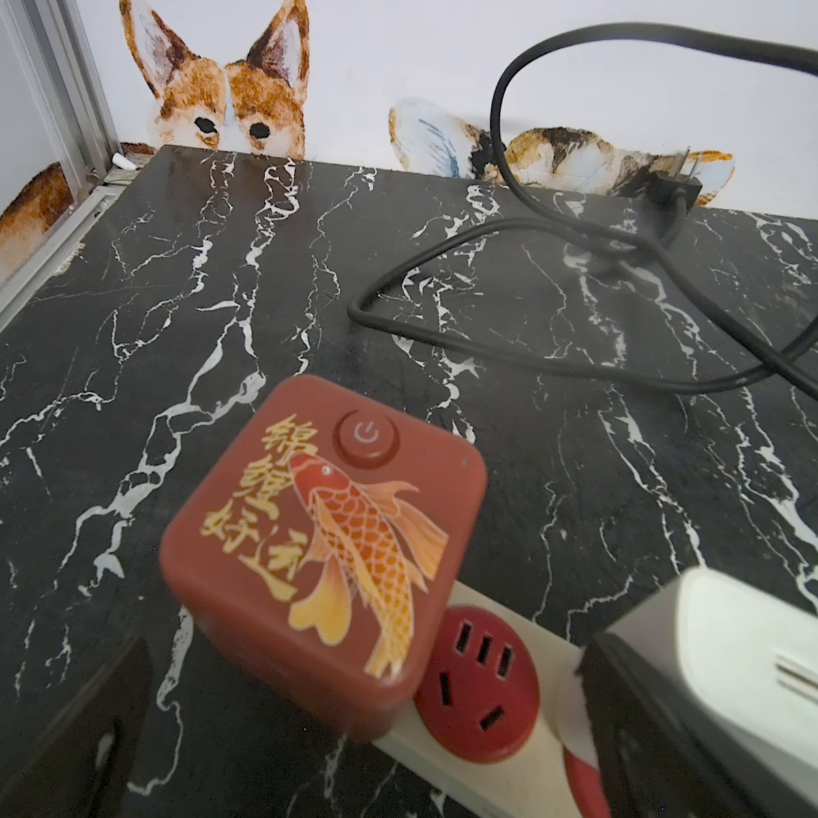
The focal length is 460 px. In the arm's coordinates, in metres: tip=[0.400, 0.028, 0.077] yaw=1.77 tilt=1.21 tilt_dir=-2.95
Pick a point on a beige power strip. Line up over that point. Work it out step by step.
Beige power strip: at (516, 788)
Spot straight below the gripper: (368, 659)
Offset right in the picture ≈ 0.038 m
Offset up in the picture ≈ -0.017 m
Picture right, in the arm's axes = (cos(yaw), sin(yaw)) = (cos(1.77), sin(1.77)) = (-0.198, 0.980)
Picture up, in the arm's axes = (-sin(yaw), cos(yaw)) = (-0.980, -0.198)
Move = offset right × picture right + offset up × picture up = 0.038 × (-0.198, 0.980) + (-0.017) × (-0.980, -0.198) = (0.009, 0.041) m
Goal = tip + move = (0.400, 0.028) + (0.009, 0.041) = (0.409, 0.069) m
Distance to move = √(0.009² + 0.041²) = 0.042 m
Lined up before the move (within 0.02 m)? 0.042 ≥ 0.02, so no
